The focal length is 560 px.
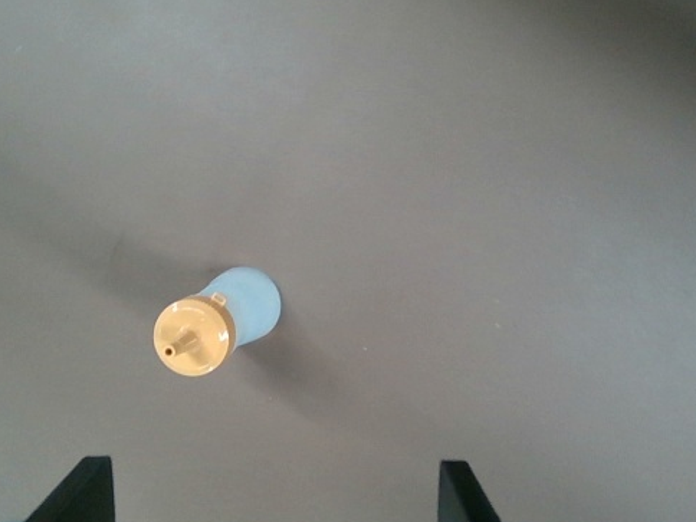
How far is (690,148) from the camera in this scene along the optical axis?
49.4cm

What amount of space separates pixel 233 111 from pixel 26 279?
0.265 metres

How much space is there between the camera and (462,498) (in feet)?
0.418

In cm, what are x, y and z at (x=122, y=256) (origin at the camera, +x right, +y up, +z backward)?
(-21.7, 0.4, -52.5)

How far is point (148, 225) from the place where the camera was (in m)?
0.521

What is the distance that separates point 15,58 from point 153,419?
14.70 inches

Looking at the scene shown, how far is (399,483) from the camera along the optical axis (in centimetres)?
52.9

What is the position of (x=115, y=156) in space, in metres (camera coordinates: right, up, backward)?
(-0.221, 0.100, -0.518)

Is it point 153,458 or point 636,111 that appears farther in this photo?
point 153,458

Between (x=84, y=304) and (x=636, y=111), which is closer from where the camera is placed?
(x=636, y=111)

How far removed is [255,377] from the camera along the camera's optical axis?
1.733ft

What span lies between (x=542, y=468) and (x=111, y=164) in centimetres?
49.6

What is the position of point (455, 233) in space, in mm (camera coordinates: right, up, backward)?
(96, 25, -509)

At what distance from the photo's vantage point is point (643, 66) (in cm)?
49.0

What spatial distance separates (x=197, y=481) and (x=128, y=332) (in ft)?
0.531

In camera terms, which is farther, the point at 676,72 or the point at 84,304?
the point at 84,304

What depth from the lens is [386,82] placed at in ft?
1.644

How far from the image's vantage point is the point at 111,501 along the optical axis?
0.145 metres

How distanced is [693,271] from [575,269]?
0.101 meters

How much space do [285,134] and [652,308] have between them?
0.363 meters

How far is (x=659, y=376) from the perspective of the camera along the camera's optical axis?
1.673 feet
